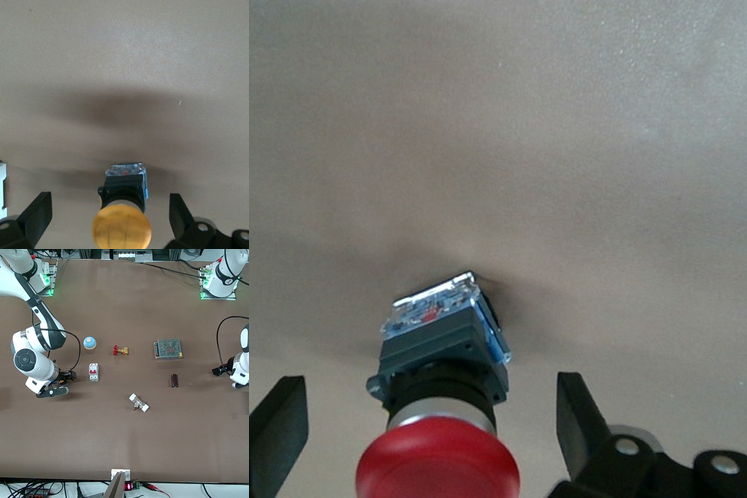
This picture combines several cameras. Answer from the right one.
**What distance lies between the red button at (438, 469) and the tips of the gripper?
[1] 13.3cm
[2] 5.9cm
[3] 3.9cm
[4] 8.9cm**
[2]

